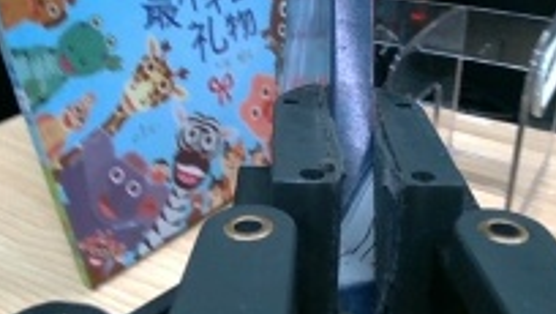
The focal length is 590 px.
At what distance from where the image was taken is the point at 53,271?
38.1cm

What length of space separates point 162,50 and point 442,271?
324 millimetres

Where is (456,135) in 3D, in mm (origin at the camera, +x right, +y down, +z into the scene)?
(160, -20, 528)

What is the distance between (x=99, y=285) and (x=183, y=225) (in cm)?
6.8

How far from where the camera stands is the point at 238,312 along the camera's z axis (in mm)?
55

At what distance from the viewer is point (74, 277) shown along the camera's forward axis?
375mm

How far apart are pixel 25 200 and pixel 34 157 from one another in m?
0.070

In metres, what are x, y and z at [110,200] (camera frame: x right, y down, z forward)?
(-0.101, 0.026, 0.362)

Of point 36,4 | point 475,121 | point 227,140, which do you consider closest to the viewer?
point 36,4

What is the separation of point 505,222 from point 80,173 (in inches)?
12.06

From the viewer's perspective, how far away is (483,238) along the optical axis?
6.9 centimetres

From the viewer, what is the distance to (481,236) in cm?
6.9

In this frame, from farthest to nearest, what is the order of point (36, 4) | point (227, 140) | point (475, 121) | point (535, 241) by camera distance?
point (475, 121) → point (227, 140) → point (36, 4) → point (535, 241)

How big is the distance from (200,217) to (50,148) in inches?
4.84

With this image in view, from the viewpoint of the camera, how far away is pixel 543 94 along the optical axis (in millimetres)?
347

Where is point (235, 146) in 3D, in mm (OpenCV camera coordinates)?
(-30, -9, 433)

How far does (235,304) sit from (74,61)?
304 millimetres

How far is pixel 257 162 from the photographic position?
454 millimetres

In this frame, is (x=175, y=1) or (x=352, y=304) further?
(x=175, y=1)

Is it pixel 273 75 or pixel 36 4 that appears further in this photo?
pixel 273 75

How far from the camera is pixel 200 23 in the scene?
0.393 meters

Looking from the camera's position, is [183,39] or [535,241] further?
[183,39]

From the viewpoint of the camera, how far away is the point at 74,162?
0.341 metres
